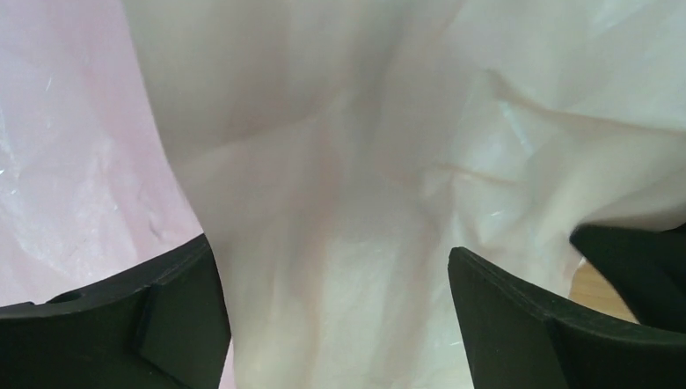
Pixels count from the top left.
What's the depth to pixel (609, 282), in metres? Tell me briefly.
Answer:
0.167 metres.
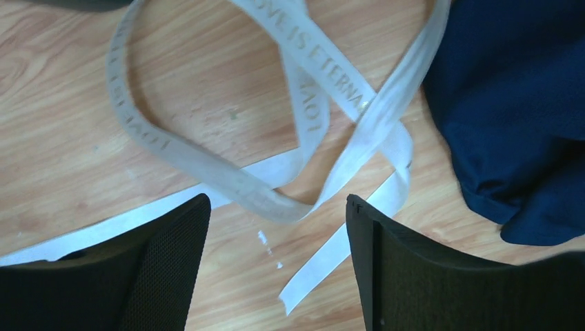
What's the depth to pixel (517, 254), in metres? Tell me briefly.
Answer:
0.258 metres.
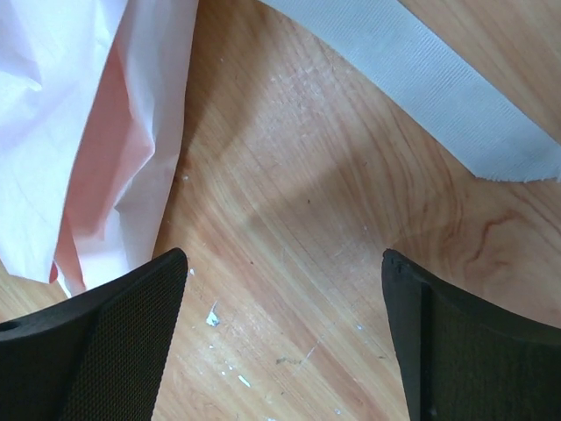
What's the depth to pixel (495, 72), in metres? Tell me briefly.
Answer:
0.112 metres.
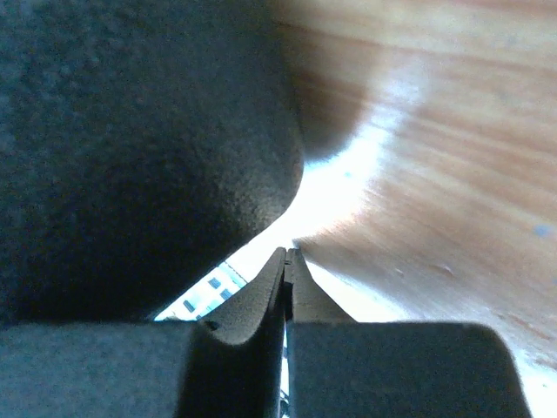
What's the depth to pixel (544, 139), in metres? Tell me briefly.
Answer:
0.034 metres.
